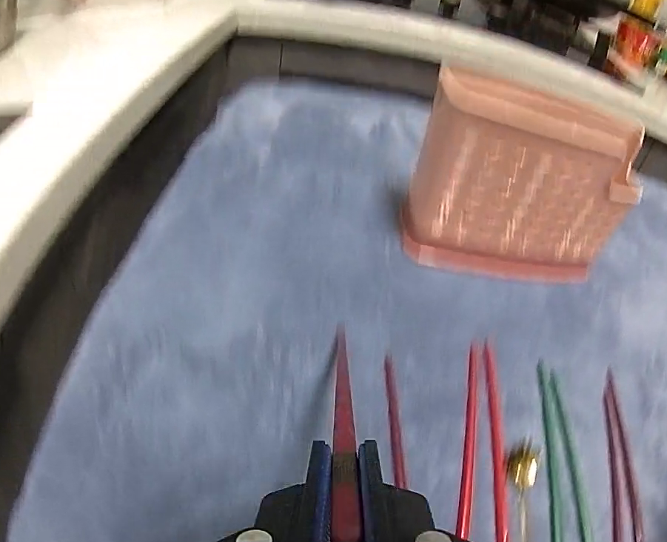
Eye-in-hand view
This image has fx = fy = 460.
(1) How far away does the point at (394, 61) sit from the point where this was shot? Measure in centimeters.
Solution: About 70.1 cm from the camera.
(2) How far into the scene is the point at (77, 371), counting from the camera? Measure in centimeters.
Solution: Maybe 27.0 cm.
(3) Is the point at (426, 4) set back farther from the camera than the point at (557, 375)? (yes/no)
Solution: yes
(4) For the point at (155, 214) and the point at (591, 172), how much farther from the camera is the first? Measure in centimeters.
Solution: It's 8.6 cm farther away.
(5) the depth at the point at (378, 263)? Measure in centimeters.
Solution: 36.3 cm from the camera.
